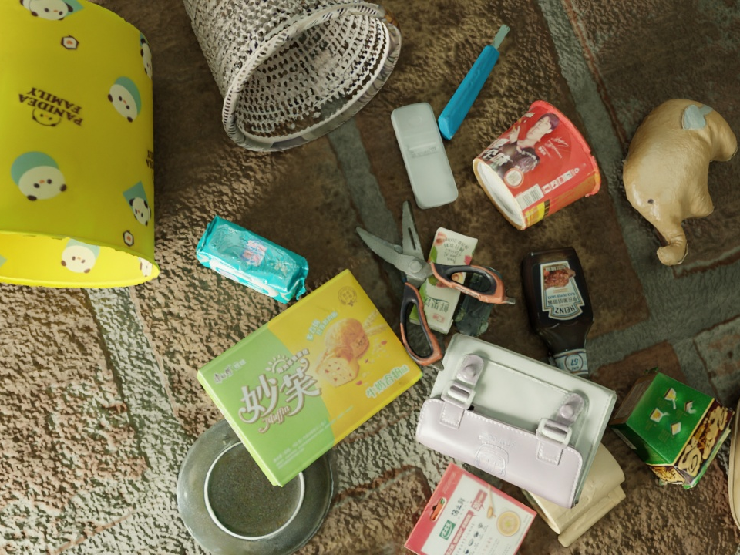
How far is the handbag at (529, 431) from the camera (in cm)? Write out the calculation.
Edge pixels: (434, 383), (597, 451)
Physical size across the line of sight ≈ 20.5 cm
Apparent size = √((597 − 434)² + (451 − 383)²) = 177 px
Focal length ≈ 710 px
Distance = focal length × physical size / apparent size = 710 × 20.5 / 177 = 82.2 cm
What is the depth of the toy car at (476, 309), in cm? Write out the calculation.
Edge pixels: (484, 277), (468, 335)
Physical size across the line of sight ≈ 7.6 cm
Apparent size = √((484 − 468)² + (335 − 277)²) = 60 px
Distance = focal length × physical size / apparent size = 710 × 7.6 / 60 = 89.9 cm
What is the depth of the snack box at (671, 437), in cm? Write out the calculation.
Edge pixels: (624, 398), (715, 457)
Physical size across the line of sight ≈ 13.6 cm
Apparent size = √((715 − 624)² + (457 − 398)²) = 108 px
Distance = focal length × physical size / apparent size = 710 × 13.6 / 108 = 89.4 cm
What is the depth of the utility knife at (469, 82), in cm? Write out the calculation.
Edge pixels: (509, 26), (440, 134)
Physical size across the line of sight ≈ 16.8 cm
Apparent size = √((509 − 440)² + (134 − 26)²) = 128 px
Distance = focal length × physical size / apparent size = 710 × 16.8 / 128 = 93.2 cm
